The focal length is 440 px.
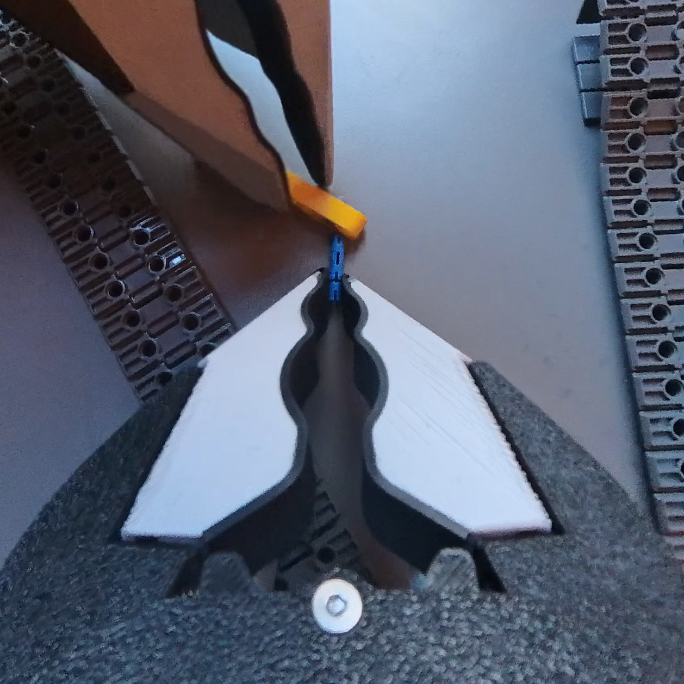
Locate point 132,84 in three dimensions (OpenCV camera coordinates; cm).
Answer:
(-4.8, -5.9, 9.8)

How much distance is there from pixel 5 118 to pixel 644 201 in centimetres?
23.5

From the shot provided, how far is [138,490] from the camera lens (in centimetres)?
7.0

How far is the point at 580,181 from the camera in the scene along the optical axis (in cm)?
15.7

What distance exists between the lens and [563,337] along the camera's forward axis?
0.489ft

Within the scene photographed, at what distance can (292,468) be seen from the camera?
7.3 cm

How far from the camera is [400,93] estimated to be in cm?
16.4

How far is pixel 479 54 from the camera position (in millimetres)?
166

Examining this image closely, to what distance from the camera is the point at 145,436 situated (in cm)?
7.9

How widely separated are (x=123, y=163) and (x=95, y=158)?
1.3cm

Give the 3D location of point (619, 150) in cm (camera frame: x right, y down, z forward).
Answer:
(9.6, -6.7, 14.9)

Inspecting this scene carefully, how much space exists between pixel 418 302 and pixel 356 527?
0.077m

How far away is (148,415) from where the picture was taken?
0.274 ft

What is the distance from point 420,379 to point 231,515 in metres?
0.046

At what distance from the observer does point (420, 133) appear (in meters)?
0.162

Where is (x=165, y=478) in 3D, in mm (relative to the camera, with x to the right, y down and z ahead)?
(-29, 22, 72)
